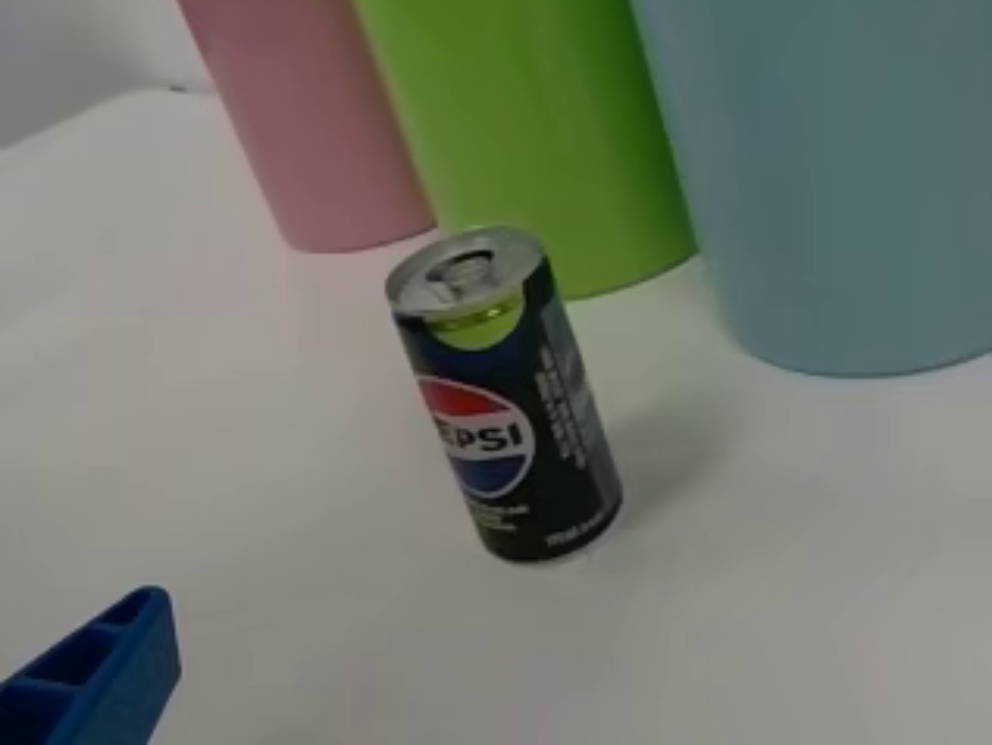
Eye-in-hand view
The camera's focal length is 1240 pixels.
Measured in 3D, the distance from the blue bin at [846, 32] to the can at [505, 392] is 160 mm.
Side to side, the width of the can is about 51 mm.
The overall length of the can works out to 112 mm.
